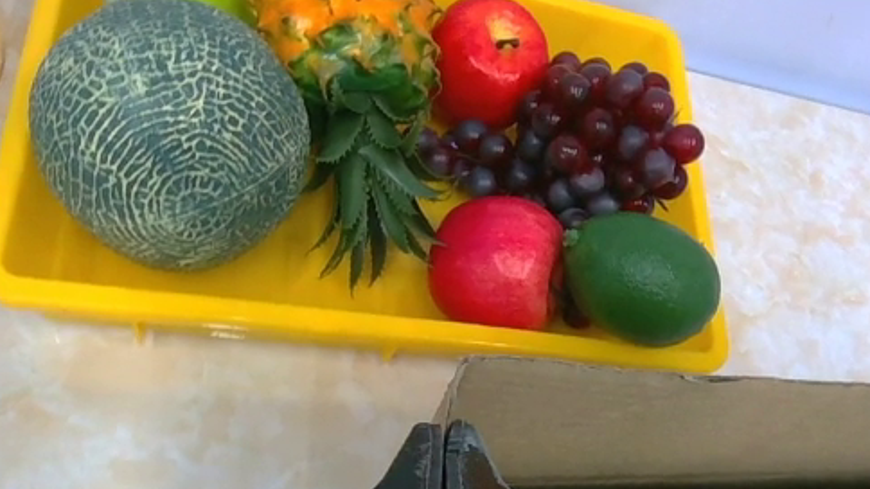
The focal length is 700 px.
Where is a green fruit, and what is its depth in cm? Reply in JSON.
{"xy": [642, 279], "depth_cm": 33.2}
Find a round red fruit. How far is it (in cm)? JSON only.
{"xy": [491, 40], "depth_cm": 40.3}
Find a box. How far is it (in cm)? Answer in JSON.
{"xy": [674, 477], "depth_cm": 21.2}
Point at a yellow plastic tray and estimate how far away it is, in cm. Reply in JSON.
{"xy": [35, 259], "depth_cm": 31.7}
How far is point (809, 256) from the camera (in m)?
0.53
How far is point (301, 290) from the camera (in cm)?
38.5
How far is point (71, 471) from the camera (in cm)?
32.6
